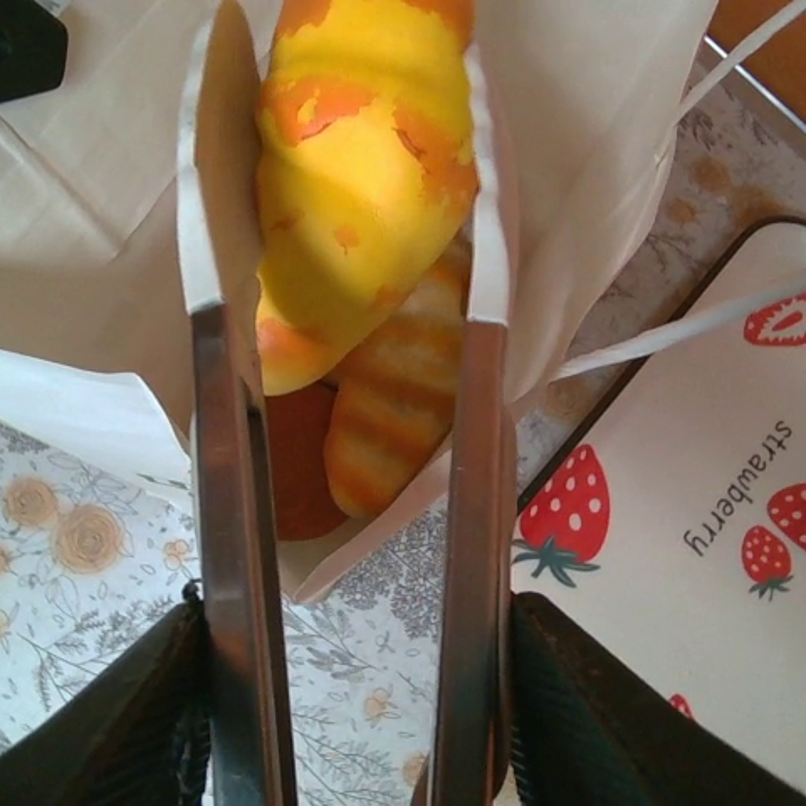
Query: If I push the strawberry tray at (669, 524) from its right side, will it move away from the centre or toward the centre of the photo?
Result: toward the centre
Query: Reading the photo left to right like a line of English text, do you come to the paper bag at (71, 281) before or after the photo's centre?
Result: before
